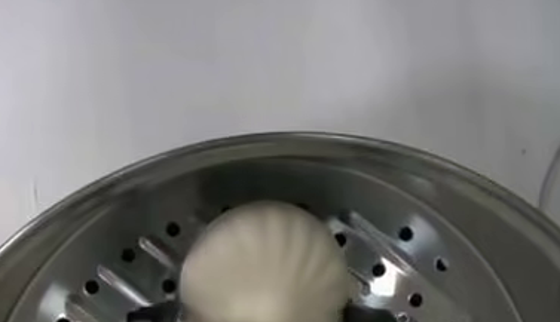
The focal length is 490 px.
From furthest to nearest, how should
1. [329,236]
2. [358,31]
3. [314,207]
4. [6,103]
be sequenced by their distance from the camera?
[358,31] → [6,103] → [314,207] → [329,236]

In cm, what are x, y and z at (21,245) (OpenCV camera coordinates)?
(-8.6, 2.8, 15.2)

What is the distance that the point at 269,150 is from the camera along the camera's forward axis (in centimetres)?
16.9

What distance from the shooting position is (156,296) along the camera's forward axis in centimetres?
22.7

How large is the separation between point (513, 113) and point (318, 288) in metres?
0.29

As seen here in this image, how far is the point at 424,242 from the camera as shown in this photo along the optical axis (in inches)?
9.83

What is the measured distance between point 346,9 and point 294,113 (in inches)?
3.64

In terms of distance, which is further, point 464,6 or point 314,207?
point 464,6

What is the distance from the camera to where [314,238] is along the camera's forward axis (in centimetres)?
20.7

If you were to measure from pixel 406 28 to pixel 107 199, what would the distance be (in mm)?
318

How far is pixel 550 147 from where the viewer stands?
0.42 meters

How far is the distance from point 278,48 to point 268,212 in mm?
211

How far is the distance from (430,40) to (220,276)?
0.30 m

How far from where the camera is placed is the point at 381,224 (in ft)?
0.81

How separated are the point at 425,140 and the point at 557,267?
228mm

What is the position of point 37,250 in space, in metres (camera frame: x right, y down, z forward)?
(-0.083, 0.030, 0.157)

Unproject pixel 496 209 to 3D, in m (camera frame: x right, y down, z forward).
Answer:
(0.077, 0.018, 0.179)

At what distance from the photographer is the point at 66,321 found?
0.718 feet

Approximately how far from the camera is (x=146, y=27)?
0.38 metres

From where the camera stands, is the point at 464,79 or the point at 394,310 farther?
the point at 464,79

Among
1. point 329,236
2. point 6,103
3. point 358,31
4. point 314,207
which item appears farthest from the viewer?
point 358,31

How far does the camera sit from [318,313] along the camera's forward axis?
220 mm

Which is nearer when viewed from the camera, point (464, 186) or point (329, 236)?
point (464, 186)
